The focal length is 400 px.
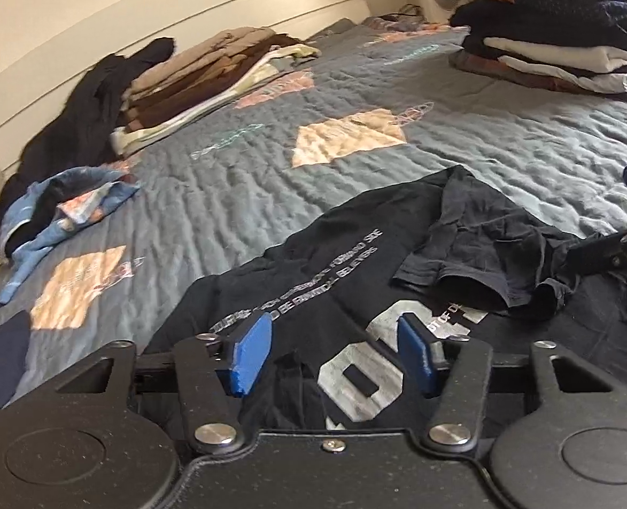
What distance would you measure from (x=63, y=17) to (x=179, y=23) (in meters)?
0.499

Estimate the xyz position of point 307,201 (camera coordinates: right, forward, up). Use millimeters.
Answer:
(-8, 546, 72)

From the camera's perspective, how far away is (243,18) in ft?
4.574

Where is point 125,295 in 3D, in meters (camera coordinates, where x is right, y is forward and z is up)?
(-0.251, 0.495, -0.059)

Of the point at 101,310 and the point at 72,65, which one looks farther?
the point at 72,65

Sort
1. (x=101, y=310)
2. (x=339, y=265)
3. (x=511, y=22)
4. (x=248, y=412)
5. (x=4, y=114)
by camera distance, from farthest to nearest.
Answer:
(x=4, y=114) > (x=511, y=22) > (x=101, y=310) > (x=339, y=265) > (x=248, y=412)

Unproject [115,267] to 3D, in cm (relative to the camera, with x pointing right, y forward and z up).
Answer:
(-30.9, 57.2, -2.5)

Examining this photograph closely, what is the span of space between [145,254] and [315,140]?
0.355 meters

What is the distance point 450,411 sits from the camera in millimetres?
71

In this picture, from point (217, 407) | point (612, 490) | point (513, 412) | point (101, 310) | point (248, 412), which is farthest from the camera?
point (101, 310)

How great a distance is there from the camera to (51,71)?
3.855ft

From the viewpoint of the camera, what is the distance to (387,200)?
1.436ft

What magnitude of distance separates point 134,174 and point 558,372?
0.969 metres

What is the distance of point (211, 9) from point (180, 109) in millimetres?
587

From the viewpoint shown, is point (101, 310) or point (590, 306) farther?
point (101, 310)

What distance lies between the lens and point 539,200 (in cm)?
38.9

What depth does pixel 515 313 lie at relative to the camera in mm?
291

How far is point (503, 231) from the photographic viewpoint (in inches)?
13.88

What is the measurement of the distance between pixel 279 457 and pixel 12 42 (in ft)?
5.902

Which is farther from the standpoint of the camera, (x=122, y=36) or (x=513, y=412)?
(x=122, y=36)

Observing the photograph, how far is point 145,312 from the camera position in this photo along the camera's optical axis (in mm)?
451

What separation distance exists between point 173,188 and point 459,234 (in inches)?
22.03

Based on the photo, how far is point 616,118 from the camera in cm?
43.8
